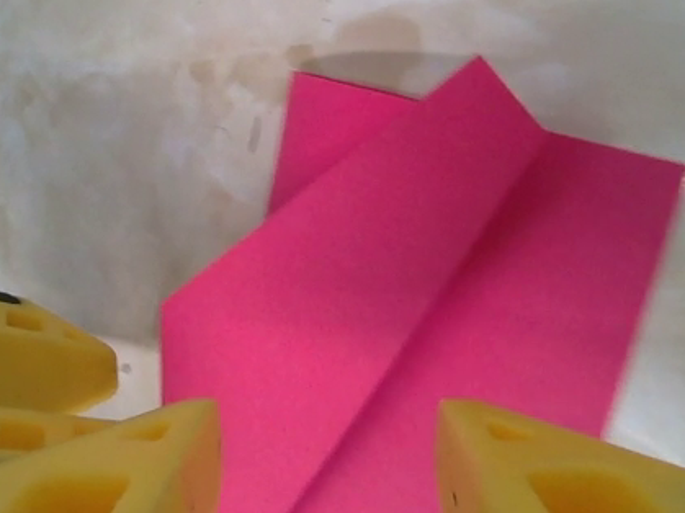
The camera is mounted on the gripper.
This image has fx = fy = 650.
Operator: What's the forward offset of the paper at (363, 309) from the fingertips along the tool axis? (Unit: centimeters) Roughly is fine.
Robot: About 5 cm
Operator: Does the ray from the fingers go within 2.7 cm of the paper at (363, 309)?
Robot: Yes
